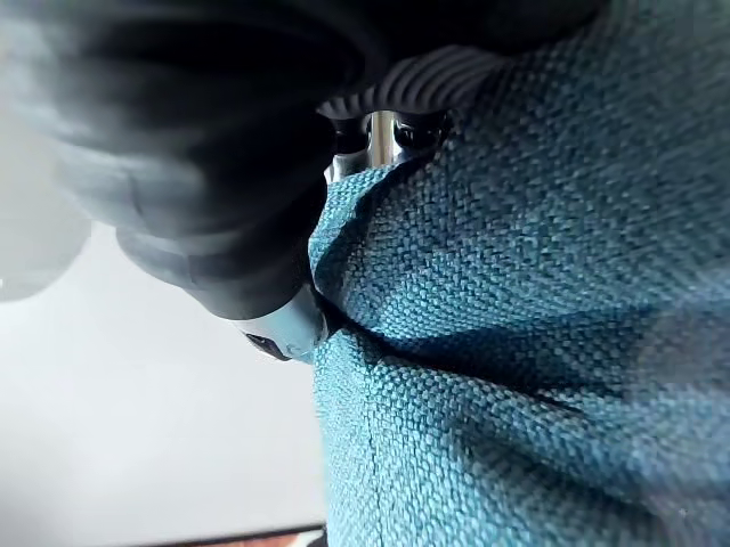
Q: From the camera, how far is the spot at pixel x=597, y=464? (in cm)
A: About 6.8 cm.
Q: What's the camera depth reading for the spot at pixel x=625, y=299? (in cm)
A: About 6.6 cm.
Q: Find the real distance, not the image one, between the spot at pixel x=597, y=464 and the spot at pixel x=476, y=479. (in cm)
A: About 2.4 cm.
Q: distance from camera to the spot at pixel x=560, y=511? (in cm)
A: About 6.5 cm.
Q: What's the distance from my viewpoint to the spot at pixel x=592, y=287? (in cm)
A: About 6.9 cm.
